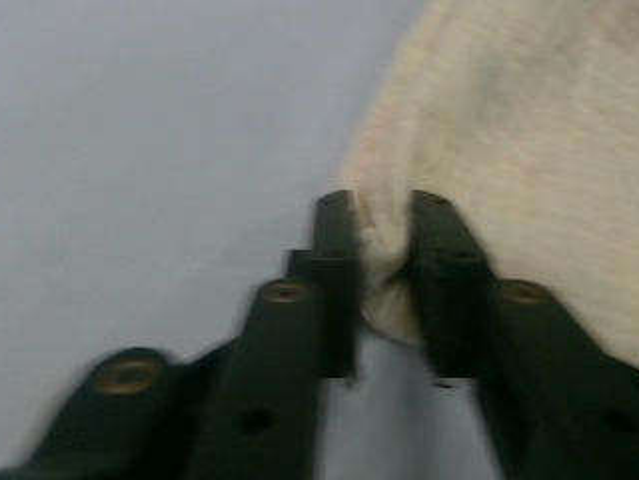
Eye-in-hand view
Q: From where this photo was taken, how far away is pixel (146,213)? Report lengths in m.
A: I'd say 0.115 meters.
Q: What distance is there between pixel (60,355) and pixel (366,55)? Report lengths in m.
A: Just about 0.124 meters.
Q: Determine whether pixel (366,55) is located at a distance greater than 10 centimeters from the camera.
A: Yes
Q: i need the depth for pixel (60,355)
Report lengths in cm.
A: Somewhere near 10.2 centimeters.
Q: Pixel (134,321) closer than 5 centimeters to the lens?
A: No
